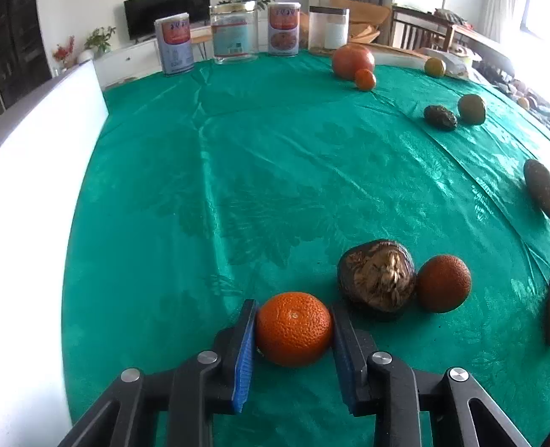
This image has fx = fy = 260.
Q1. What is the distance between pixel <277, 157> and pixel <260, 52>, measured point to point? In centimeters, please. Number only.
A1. 41.4

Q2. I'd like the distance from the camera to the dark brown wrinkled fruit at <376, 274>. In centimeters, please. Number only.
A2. 11.1

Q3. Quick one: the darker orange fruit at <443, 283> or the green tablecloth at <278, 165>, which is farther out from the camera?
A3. green tablecloth

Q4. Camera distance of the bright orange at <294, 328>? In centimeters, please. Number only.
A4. 9.4

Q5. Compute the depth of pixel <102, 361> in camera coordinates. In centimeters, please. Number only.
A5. 10.6

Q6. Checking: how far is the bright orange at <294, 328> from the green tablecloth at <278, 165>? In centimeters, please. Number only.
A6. 14.0

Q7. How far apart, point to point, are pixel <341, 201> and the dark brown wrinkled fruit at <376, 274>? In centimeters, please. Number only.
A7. 7.7

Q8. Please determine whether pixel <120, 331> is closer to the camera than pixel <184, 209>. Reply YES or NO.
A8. YES

